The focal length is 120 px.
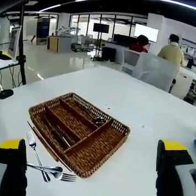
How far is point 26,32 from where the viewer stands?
195.88 inches

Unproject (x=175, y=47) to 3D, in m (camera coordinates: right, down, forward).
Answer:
(1.474, -0.907, 1.691)

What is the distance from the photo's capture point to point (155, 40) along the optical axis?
2514mm

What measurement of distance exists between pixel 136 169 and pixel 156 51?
5.48 meters

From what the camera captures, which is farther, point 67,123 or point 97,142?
point 67,123

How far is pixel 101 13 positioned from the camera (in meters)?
5.20

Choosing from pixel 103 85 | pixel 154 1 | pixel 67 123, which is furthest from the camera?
pixel 154 1

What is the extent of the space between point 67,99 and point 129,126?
1.108 ft

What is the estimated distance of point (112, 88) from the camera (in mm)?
829

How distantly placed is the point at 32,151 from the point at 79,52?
573.0cm

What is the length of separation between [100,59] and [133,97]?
4.39m

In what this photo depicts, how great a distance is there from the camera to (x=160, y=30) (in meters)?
4.05

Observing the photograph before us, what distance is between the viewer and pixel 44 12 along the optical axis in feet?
16.53

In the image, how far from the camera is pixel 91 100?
67.4 centimetres

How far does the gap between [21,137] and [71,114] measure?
0.25 meters

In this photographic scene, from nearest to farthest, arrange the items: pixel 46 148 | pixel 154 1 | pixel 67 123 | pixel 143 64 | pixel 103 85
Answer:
pixel 46 148 → pixel 67 123 → pixel 103 85 → pixel 143 64 → pixel 154 1

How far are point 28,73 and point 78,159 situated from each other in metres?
3.31

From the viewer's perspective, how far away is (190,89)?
2.35 m

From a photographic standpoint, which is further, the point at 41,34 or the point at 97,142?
the point at 41,34

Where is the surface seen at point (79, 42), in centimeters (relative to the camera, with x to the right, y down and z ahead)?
(-94.5, -287.6, 557.5)

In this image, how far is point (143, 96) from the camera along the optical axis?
805mm

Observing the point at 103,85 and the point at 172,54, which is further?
the point at 172,54

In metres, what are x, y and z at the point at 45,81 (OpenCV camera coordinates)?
(-0.379, -0.118, 0.774)
